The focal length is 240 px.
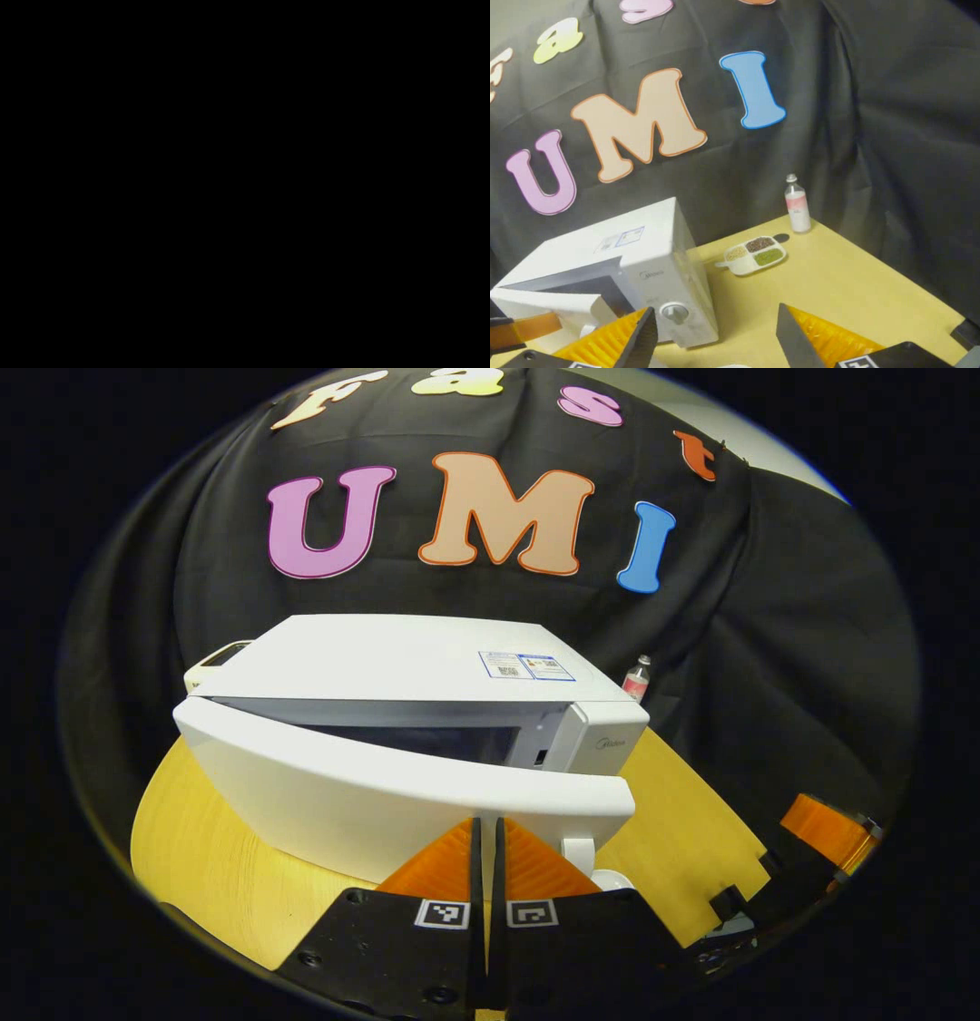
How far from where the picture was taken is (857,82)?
71.1cm

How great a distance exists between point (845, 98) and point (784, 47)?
0.297 metres

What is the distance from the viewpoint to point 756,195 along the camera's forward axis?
77.0cm

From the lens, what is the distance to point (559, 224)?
0.637m

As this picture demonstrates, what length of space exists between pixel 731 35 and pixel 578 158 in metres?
0.663

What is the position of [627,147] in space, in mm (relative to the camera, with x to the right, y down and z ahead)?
(-314, -132, 643)

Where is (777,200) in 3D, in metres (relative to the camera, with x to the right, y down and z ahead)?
(0.143, 0.062, 0.787)

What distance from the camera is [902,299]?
1.006 feet

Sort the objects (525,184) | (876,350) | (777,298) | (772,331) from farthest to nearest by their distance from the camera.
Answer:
(525,184), (777,298), (772,331), (876,350)

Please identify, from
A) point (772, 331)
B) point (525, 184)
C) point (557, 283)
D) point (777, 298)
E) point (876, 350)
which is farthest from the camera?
point (525, 184)

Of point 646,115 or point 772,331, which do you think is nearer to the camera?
point 772,331

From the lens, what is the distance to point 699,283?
0.380 m

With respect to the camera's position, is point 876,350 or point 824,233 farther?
point 824,233

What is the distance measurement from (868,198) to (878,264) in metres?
0.478

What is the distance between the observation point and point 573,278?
27.9 cm

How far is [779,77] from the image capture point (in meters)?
0.697

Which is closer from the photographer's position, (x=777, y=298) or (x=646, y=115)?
(x=777, y=298)

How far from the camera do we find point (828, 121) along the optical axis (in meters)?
0.777

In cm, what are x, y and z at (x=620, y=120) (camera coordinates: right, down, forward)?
(-33.0, -22.4, 62.0)

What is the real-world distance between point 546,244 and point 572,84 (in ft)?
1.837

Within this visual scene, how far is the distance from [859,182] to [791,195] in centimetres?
39.7

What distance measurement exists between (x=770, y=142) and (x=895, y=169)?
465 mm

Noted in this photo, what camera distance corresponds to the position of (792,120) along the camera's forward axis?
73.8cm
